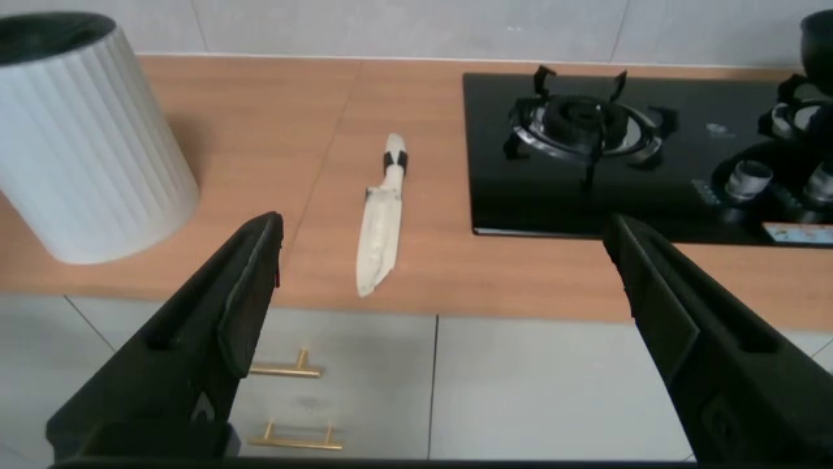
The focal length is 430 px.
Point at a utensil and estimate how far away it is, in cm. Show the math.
Pixel: (383, 197)
Edge pixels: (364, 213), (399, 217)
Apparent size = sqrt((399 - 364)**2 + (217 - 213)**2) = 35 px
True size ~ 3.9 cm
Depth = focal length * true size / apparent size = 430 * 3.9 / 35 = 47.9 cm
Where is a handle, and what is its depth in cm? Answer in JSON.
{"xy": [296, 370], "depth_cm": 49.8}
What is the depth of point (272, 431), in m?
0.73
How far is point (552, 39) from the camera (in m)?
0.79
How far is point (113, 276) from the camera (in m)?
0.42
